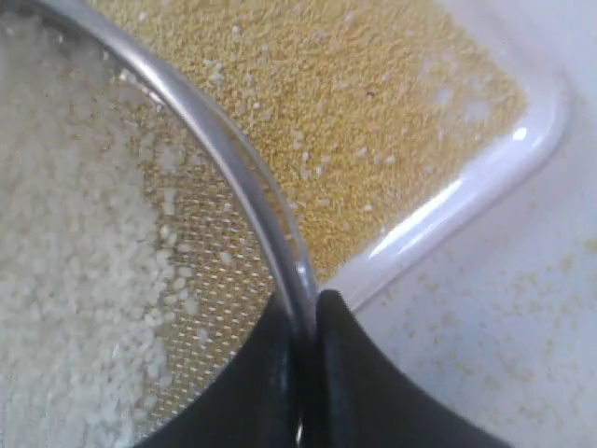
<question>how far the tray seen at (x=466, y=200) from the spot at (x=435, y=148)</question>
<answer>About 2.5 cm</answer>
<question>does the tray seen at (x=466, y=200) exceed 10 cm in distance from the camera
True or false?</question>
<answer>True</answer>
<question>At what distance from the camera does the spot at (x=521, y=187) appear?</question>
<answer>About 18.7 cm</answer>
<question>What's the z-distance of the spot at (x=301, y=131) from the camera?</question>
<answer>About 18.4 cm</answer>
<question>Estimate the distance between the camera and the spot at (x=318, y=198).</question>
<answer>About 18.9 cm</answer>
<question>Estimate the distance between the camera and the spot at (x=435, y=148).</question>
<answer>About 18.4 cm</answer>
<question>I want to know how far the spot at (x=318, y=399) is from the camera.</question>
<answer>About 9.0 cm</answer>
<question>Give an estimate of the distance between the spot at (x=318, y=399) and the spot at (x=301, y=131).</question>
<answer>About 11.6 cm</answer>
